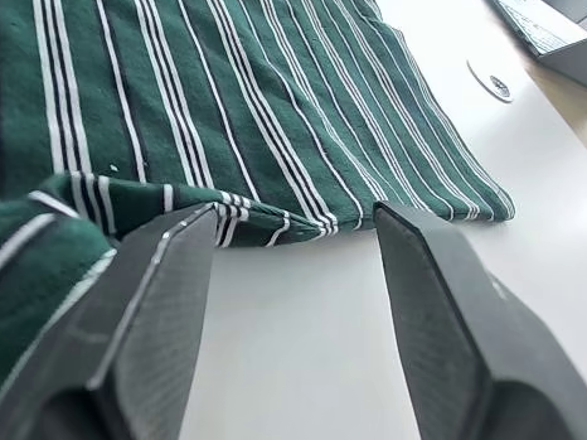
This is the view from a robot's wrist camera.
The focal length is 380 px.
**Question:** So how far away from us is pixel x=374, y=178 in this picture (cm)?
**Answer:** That's 20.5 cm.

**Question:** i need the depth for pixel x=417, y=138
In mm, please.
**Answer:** Approximately 256 mm.

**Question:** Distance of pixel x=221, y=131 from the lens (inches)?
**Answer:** About 6.2 in from the camera.

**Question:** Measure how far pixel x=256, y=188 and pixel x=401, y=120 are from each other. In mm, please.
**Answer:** My estimate is 149 mm.

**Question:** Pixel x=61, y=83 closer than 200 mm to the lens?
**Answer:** yep

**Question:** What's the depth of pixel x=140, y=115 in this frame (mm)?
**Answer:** The depth is 139 mm.

